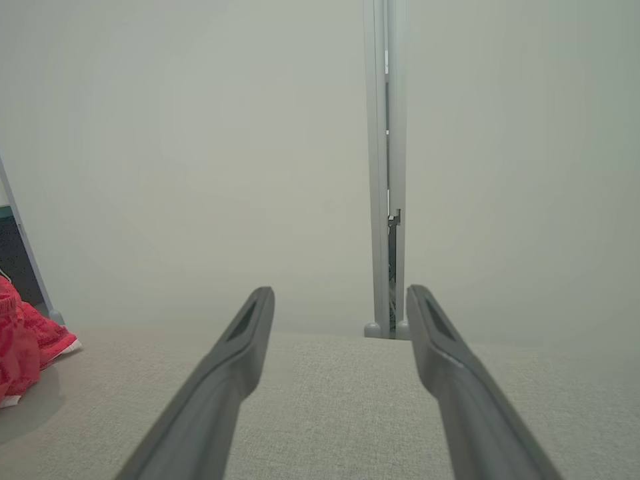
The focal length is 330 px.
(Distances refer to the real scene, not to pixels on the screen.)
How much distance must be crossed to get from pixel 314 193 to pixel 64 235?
0.70m

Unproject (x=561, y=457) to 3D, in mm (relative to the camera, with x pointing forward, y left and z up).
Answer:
(246, -192, -173)

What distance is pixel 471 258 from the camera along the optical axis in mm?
650

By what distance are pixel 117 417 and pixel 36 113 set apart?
0.81m

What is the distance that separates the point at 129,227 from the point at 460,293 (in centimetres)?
79.1

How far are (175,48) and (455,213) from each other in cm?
64.7

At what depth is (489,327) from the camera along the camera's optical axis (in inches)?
26.84

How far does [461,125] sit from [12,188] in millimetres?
1108

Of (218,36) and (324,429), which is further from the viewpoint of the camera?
(218,36)

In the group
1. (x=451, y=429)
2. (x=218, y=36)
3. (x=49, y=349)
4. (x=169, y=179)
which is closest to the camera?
(x=451, y=429)

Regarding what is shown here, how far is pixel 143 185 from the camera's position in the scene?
77.7cm

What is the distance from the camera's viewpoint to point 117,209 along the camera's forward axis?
2.675ft

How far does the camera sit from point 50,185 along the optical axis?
33.22 inches

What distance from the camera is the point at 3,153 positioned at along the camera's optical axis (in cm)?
85.0

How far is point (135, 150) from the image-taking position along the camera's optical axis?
75.3cm

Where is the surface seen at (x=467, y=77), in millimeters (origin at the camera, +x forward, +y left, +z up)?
(561, -260, 287)

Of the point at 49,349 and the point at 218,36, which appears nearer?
the point at 49,349

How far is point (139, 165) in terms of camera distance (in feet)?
2.50

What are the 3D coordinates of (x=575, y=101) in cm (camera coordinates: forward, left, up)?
(52.6, -43.4, 23.6)

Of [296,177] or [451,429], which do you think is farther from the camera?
[296,177]

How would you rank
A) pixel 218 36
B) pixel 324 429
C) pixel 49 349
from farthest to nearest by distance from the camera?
pixel 218 36, pixel 49 349, pixel 324 429

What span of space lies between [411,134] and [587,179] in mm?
322

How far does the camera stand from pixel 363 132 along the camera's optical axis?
0.63 metres
